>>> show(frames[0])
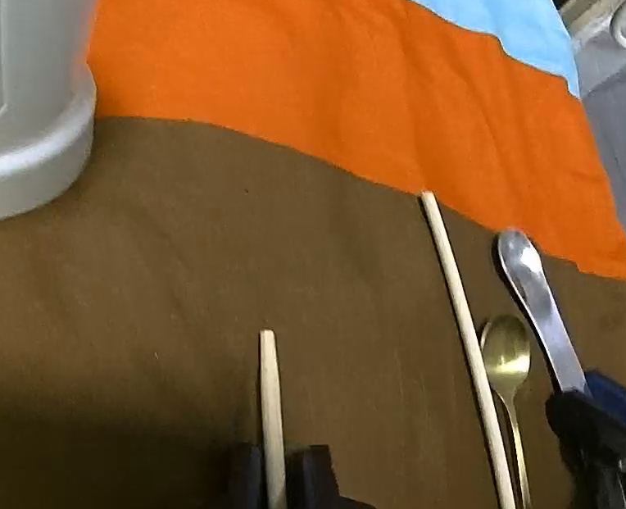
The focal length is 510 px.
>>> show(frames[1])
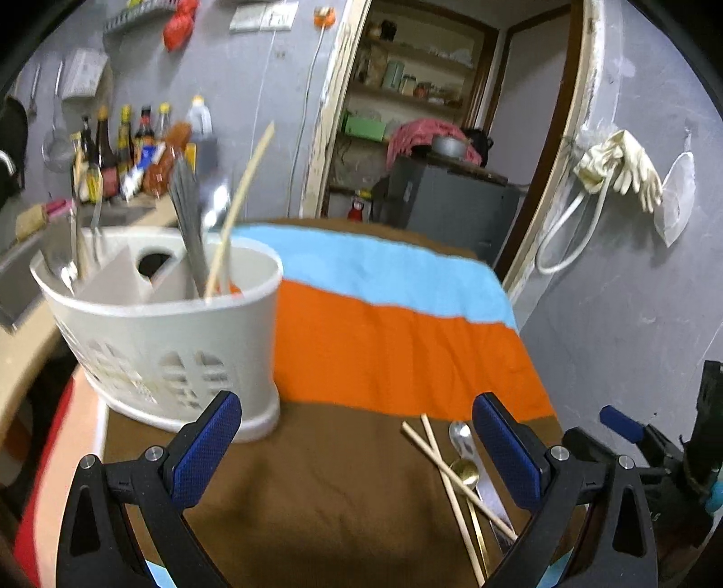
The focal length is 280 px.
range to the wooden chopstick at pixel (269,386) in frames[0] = 12.2 cm
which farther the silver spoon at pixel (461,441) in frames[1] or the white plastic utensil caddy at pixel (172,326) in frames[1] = the silver spoon
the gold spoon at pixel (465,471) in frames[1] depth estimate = 18.3 cm
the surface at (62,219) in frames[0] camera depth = 12.5 cm
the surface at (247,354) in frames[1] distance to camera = 13.2 cm
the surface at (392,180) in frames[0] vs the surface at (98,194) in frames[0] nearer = the surface at (98,194) in frames[0]
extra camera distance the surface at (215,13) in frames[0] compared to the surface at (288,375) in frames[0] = 5.4 cm
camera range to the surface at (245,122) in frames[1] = 55.2 cm
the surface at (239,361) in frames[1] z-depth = 13.2 cm
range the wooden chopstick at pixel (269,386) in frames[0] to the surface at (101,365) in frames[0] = 4.2 cm
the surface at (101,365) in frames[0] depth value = 11.0 cm
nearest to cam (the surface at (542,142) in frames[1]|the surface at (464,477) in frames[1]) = the surface at (464,477) in frames[1]
